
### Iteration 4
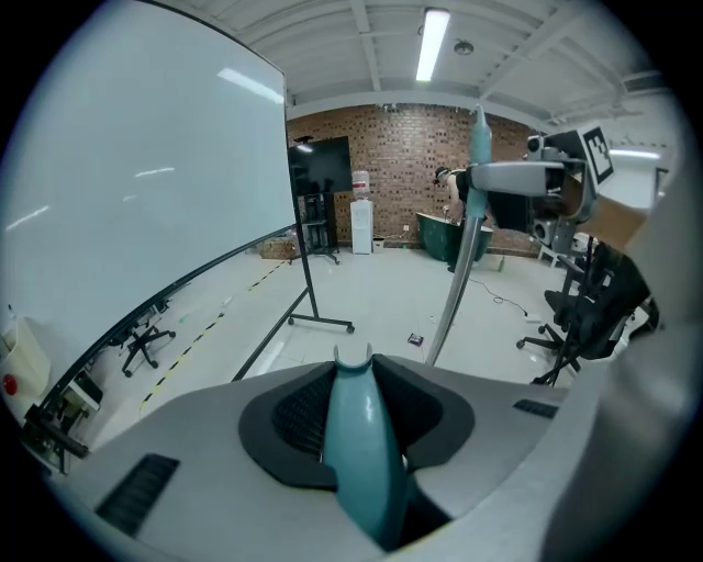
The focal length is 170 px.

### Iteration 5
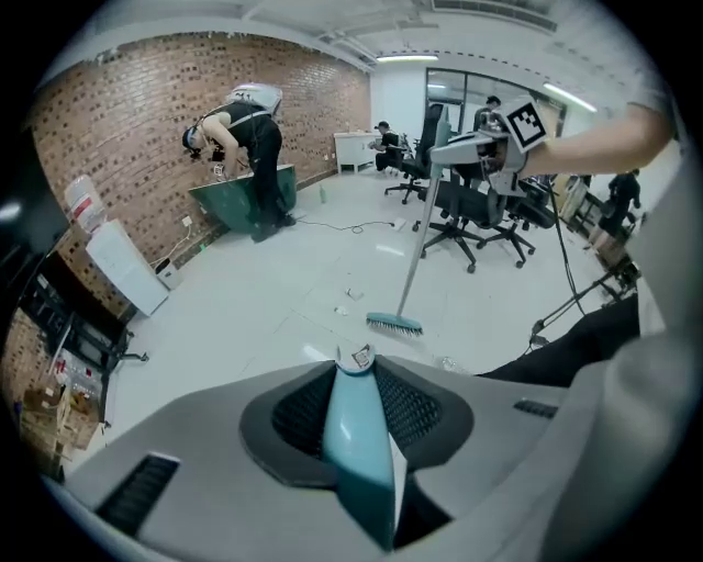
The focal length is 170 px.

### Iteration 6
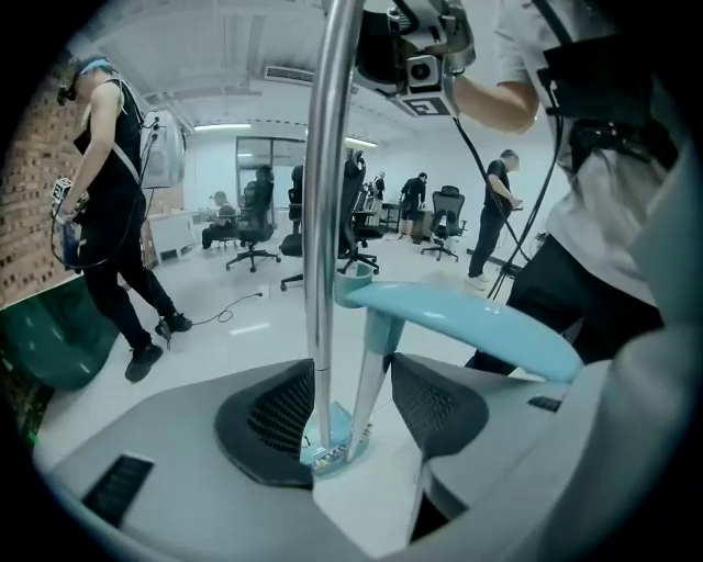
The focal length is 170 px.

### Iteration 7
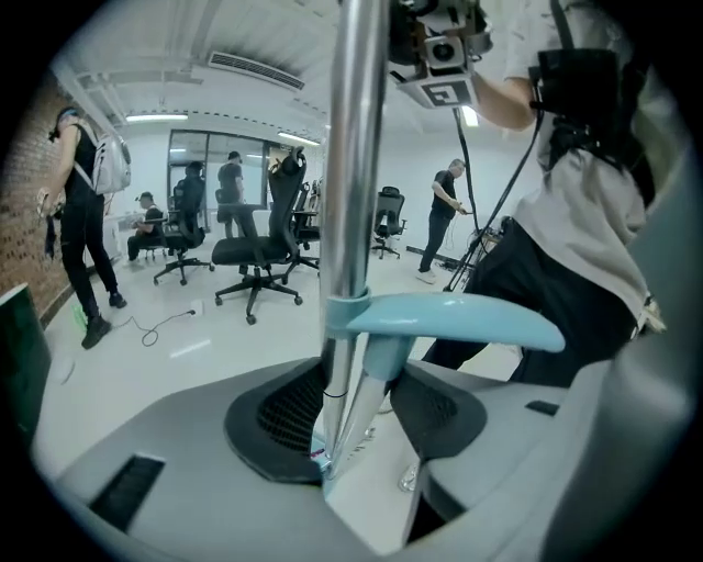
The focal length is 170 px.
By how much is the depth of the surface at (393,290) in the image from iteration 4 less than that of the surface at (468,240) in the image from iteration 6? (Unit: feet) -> 5 ft
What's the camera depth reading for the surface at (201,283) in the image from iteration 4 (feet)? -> 7 ft
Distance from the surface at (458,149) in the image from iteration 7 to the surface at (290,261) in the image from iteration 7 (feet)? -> 13 ft
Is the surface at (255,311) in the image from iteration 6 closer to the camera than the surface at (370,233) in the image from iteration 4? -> yes
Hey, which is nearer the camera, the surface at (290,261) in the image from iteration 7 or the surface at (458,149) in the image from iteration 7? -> the surface at (290,261) in the image from iteration 7
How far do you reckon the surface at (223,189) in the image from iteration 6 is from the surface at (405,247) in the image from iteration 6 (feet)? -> 15 ft
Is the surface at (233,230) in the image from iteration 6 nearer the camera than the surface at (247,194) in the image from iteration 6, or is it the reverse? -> the surface at (233,230) in the image from iteration 6
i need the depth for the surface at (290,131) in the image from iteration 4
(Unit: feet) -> 7 ft
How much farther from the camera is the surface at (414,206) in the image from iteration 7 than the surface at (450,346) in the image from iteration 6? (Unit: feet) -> 9 ft
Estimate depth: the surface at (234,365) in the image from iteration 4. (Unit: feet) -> 3 ft
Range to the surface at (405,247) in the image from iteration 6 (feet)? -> 10 ft
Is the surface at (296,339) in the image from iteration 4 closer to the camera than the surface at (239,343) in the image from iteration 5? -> no
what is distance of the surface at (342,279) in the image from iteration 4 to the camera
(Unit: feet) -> 6 ft
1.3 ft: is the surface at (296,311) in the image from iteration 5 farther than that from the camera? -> yes
